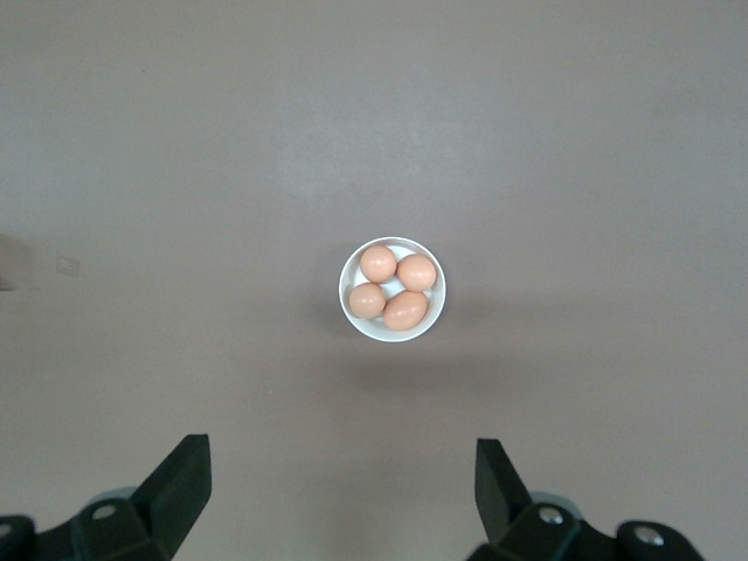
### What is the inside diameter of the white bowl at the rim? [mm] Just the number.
110

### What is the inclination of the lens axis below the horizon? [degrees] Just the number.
82

